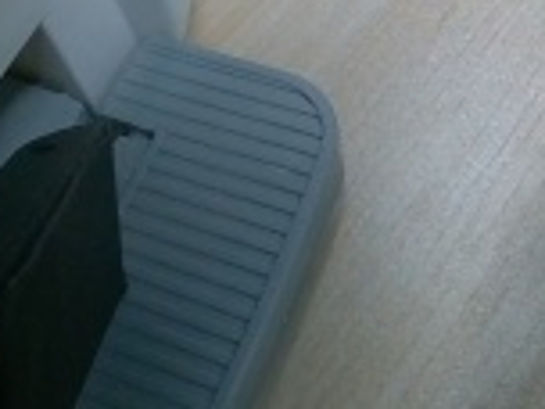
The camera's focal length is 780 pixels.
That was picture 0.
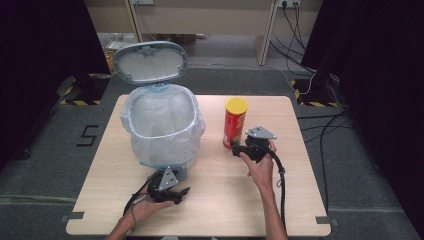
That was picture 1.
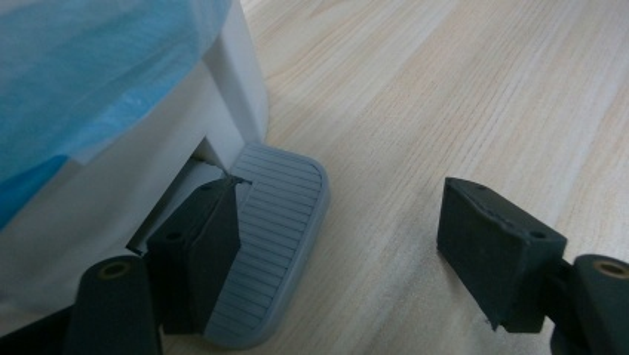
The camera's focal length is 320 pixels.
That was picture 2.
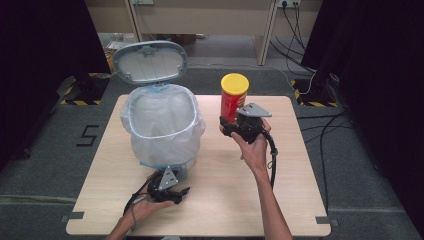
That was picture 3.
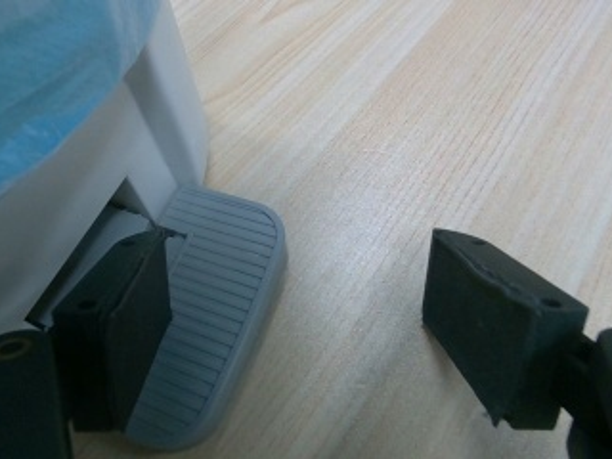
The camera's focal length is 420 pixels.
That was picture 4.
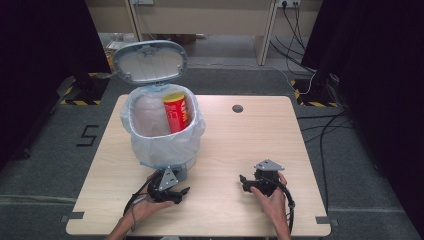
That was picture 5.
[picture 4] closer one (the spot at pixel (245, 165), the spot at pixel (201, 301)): the spot at pixel (201, 301)
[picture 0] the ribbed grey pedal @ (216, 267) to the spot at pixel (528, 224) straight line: 0.047 meters
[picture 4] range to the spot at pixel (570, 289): 0.116 meters
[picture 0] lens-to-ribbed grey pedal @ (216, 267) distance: 0.113 meters
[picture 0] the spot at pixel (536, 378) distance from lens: 0.107 meters
